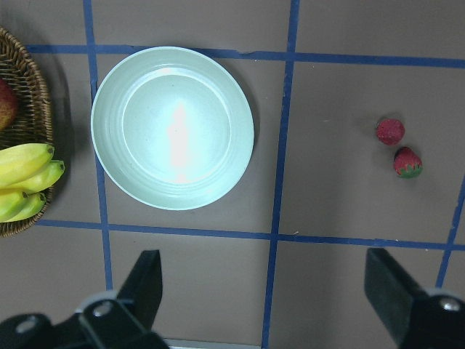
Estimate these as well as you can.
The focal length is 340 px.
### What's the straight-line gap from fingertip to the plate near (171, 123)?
It measures 30.3 cm.

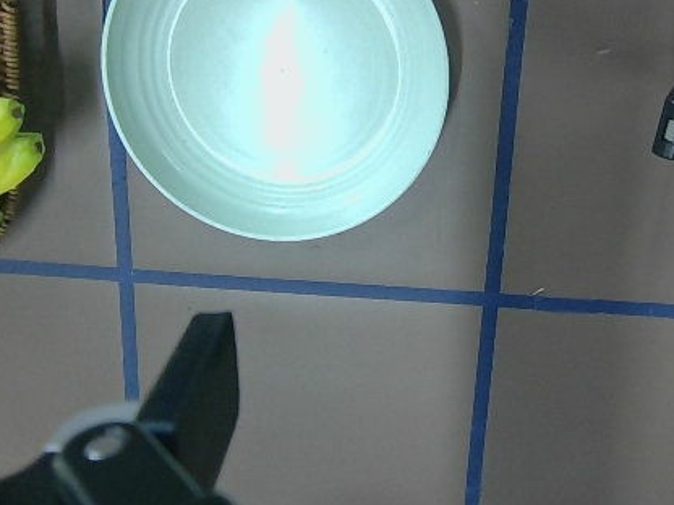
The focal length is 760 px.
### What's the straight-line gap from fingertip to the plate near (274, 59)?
It measures 31.4 cm.

